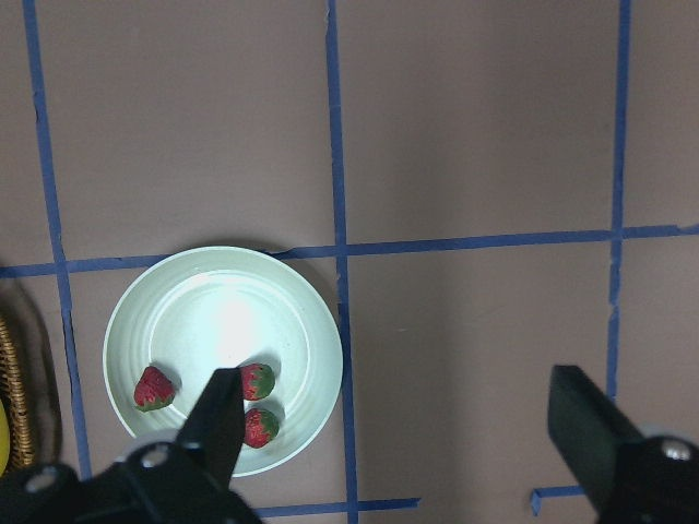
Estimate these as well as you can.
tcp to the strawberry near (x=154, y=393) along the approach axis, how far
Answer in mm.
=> Depth-wise, along the approach, the strawberry near (x=154, y=393) lies in front of the fingers by 236 millimeters.
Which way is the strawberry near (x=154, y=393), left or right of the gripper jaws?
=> Aligning the TCP with the strawberry near (x=154, y=393) requires a shift to the left.
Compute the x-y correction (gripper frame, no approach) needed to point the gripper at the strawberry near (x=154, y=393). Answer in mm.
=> The in-plane displacement from the gripper axis to the strawberry near (x=154, y=393) amounts to 184 millimeters left and 123 millimeters down.
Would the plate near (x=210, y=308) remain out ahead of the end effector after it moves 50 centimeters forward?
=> No
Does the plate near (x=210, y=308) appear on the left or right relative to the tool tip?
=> The plate near (x=210, y=308) is positioned to the gripper's left.
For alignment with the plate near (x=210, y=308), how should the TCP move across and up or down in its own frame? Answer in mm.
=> To center the plate near (x=210, y=308) on the tool axis, the gripper moves 144 millimeters left and 59 millimeters down.
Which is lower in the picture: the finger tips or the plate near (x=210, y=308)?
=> In the picture, the finger tips appear lower than the plate near (x=210, y=308).
